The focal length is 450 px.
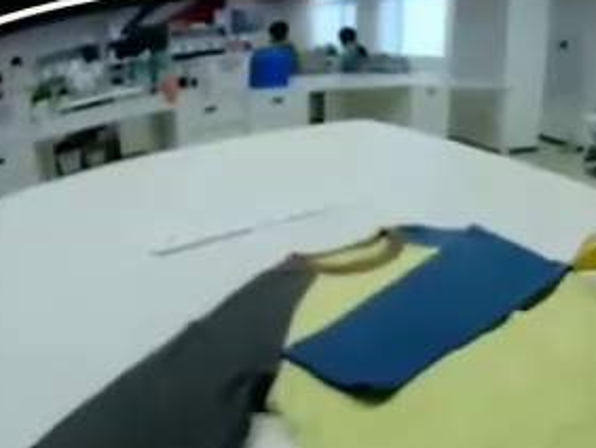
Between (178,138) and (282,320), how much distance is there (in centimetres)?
215.3

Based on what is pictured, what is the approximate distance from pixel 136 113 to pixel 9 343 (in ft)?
6.812

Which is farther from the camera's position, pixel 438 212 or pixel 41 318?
pixel 438 212

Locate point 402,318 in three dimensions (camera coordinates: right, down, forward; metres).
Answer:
(0.085, 0.076, 0.353)

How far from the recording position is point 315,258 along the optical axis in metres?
0.468

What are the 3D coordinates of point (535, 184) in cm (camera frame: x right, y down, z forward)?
(41.4, -8.2, 71.5)

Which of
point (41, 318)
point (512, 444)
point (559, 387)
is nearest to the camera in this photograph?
point (512, 444)

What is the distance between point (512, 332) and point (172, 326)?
290mm

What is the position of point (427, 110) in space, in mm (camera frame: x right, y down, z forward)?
(910, -845, 3110)

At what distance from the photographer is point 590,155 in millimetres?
2177

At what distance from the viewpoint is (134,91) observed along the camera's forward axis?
488.5 centimetres

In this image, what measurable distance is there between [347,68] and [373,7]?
1800 millimetres

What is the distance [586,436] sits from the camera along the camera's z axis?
0.710 feet

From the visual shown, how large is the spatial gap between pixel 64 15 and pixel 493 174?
6555mm

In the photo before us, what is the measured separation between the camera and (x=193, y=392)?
29.3 cm

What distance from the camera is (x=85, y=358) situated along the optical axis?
342 mm

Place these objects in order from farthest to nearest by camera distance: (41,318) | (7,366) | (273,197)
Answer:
(273,197), (41,318), (7,366)

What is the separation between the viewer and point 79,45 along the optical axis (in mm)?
5434

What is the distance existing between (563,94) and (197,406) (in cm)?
528.3

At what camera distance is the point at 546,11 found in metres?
3.810

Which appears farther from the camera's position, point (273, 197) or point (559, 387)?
point (273, 197)

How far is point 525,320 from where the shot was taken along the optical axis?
33.9cm
